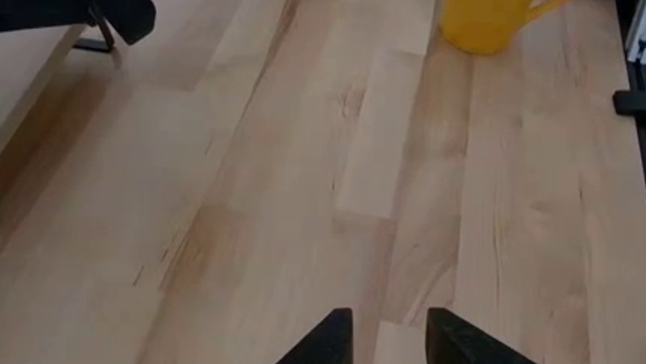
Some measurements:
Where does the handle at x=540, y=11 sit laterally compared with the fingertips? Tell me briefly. For the handle at x=540, y=11: 6.2 in to the right.
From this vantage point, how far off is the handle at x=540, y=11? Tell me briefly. Its depth is about 17.2 in.
